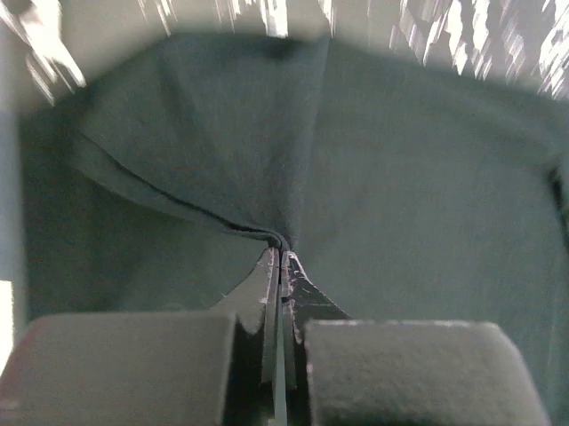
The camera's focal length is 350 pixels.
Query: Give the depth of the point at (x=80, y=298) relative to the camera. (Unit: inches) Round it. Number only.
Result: 7
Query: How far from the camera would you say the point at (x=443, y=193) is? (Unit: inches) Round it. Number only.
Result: 12
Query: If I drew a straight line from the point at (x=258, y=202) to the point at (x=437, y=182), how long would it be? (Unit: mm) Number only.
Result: 168
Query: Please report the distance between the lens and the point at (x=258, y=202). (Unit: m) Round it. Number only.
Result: 0.22
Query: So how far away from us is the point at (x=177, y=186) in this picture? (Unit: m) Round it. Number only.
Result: 0.20
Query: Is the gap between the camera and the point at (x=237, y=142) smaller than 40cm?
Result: yes
